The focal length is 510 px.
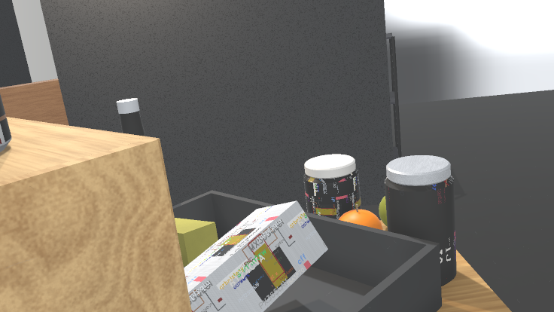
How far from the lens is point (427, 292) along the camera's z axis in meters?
0.520

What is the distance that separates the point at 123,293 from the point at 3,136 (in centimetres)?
10.1

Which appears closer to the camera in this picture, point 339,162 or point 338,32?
point 339,162

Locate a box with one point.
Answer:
[250, 270]

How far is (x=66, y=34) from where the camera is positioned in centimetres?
114.8

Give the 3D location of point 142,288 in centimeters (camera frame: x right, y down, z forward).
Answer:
(-6.4, 6.3, 24.3)

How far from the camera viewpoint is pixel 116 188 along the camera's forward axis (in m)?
0.228

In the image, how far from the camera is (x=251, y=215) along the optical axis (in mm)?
582

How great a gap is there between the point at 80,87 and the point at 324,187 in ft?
2.421

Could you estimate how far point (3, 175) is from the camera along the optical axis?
21.0 cm

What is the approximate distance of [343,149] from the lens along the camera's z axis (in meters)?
1.149

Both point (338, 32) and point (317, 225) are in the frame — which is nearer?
point (317, 225)

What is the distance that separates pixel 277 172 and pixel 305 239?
26.19 inches

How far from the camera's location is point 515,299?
1.667m

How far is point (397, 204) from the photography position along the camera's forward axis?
1.858 ft

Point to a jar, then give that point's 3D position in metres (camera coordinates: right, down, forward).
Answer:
(424, 205), at (0.161, 0.054, 0.551)

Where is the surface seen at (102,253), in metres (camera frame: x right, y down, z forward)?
(-0.078, 0.043, 0.227)

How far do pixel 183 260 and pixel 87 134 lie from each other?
13.42 inches
